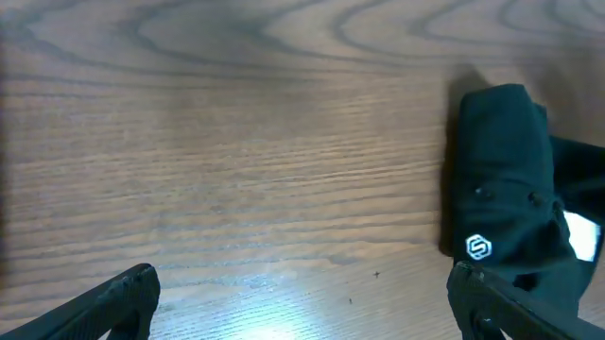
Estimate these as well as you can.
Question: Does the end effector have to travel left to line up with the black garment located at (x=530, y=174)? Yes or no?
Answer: No.

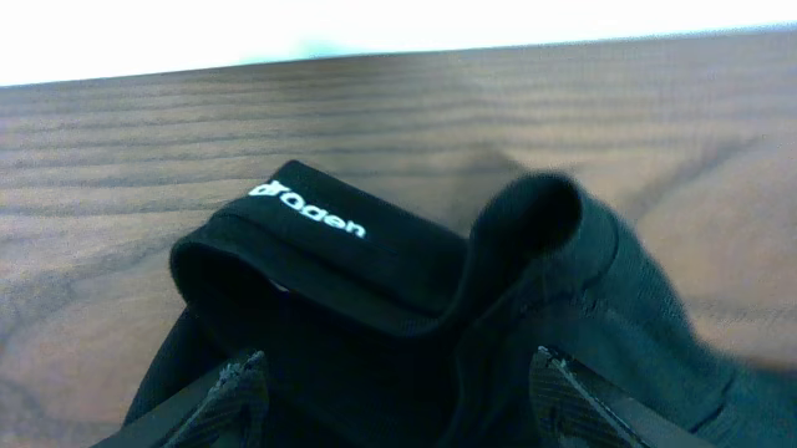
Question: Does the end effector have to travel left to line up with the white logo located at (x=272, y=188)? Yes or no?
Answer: Yes.

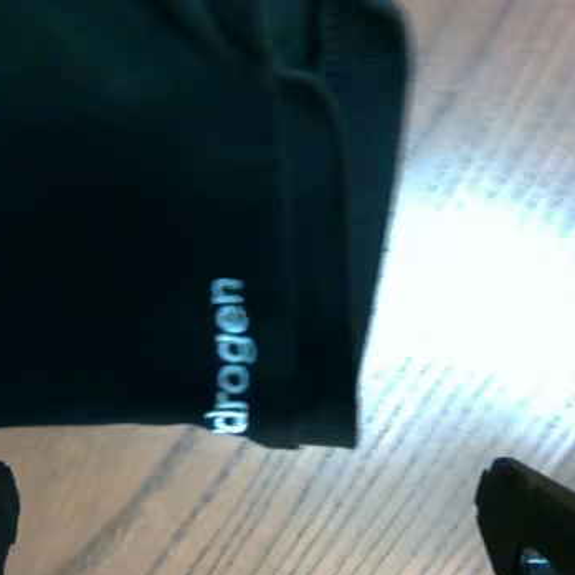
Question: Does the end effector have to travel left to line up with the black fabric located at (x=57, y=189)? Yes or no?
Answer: Yes.

